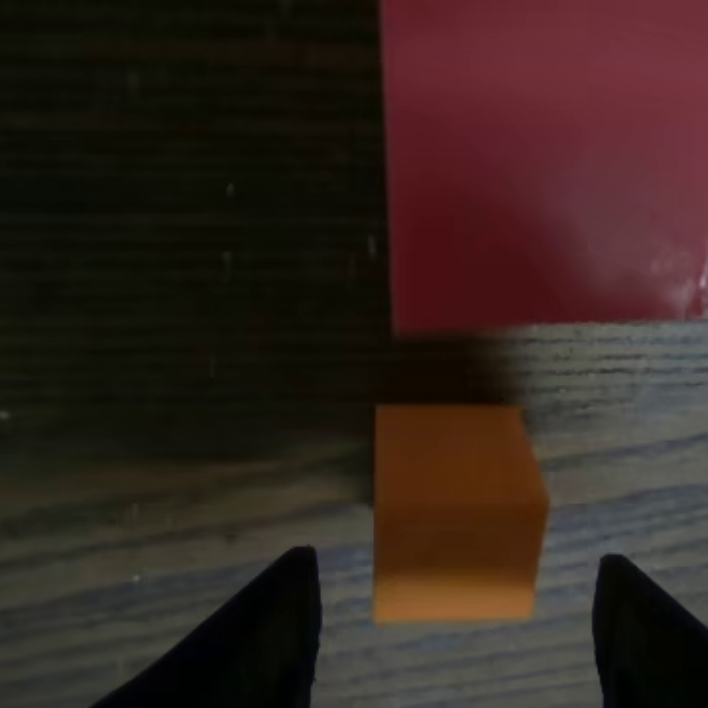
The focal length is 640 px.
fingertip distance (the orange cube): 15 mm
